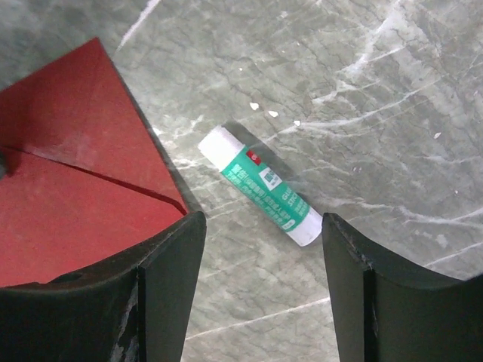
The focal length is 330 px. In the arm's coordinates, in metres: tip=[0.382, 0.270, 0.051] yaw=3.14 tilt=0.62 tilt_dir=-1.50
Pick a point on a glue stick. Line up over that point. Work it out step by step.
Glue stick: at (240, 165)
Spot straight below the gripper: (267, 207)
Offset right in the image ≈ -0.013 m
Offset up in the image ≈ 0.022 m
Image right, in the arm's axes = (cos(yaw), sin(yaw)) = (cos(3.14), sin(3.14)) = (-1.000, 0.002)
Image up, in the arm's axes = (-sin(yaw), cos(yaw)) = (-0.002, -1.000)
Move = offset right · image right + offset up · image up = -0.013 · (-1.000, 0.002) + 0.022 · (-0.002, -1.000) = (0.013, -0.022) m
New position = tip + move = (0.382, 0.270) + (0.013, -0.022) = (0.395, 0.248) m
Distance to move = √(0.013² + (-0.022)²) = 0.026 m
Lined up already (within 0.02 m)? 0.026 ≥ 0.02, so no
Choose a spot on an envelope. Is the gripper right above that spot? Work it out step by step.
Envelope: at (84, 197)
Spot straight below the gripper: (267, 207)
Offset right in the image ≈ -0.106 m
Offset up in the image ≈ -0.001 m
Image right, in the arm's axes = (cos(yaw), sin(yaw)) = (cos(3.14), sin(3.14)) = (-1.000, 0.002)
Image up, in the arm's axes = (-sin(yaw), cos(yaw)) = (-0.002, -1.000)
Move = offset right · image right + offset up · image up = -0.106 · (-1.000, 0.002) + (-0.001) · (-0.002, -1.000) = (0.106, 0.001) m
New position = tip + move = (0.382, 0.270) + (0.106, 0.001) = (0.488, 0.271) m
Distance to move = √(0.106² + 0.001²) = 0.106 m
Lined up (within 0.02 m)? 0.106 ≥ 0.02, so no
